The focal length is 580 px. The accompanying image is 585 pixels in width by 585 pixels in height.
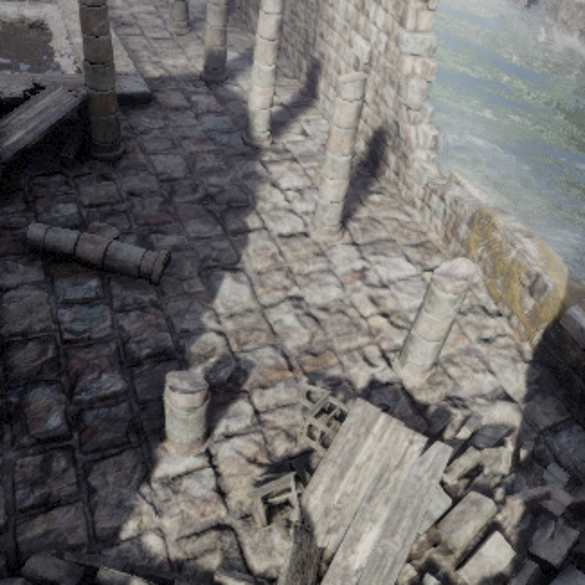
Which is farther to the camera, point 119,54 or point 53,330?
point 119,54

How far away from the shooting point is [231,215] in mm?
11905

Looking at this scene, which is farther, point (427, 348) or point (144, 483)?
point (427, 348)

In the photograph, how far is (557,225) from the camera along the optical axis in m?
19.8

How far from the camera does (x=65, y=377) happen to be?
841 centimetres

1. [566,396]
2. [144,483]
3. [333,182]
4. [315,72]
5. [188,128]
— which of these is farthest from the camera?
[315,72]

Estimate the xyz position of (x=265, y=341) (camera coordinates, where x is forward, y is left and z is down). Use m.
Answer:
(9.56, 0.42, 0.82)

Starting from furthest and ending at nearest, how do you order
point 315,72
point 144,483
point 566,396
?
1. point 315,72
2. point 566,396
3. point 144,483

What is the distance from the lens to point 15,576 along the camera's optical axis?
6391mm

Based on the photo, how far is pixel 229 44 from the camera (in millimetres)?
18483

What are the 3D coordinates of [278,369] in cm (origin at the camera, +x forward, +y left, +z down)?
(914, 21, 124)

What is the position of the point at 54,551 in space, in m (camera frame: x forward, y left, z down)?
(6.64, 2.69, 2.97)

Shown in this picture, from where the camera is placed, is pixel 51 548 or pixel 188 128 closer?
pixel 51 548

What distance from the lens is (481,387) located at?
9.40 m

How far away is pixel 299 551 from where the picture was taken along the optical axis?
6.49 metres

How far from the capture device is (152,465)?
759 cm

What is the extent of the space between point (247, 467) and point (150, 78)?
11.9m

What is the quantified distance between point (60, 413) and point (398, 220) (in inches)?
309

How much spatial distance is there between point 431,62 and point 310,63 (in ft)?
16.1

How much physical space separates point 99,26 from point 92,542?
8.89 meters

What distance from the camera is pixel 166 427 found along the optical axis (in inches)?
302

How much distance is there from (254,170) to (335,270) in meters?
3.59

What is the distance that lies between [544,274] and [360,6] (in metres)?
7.79
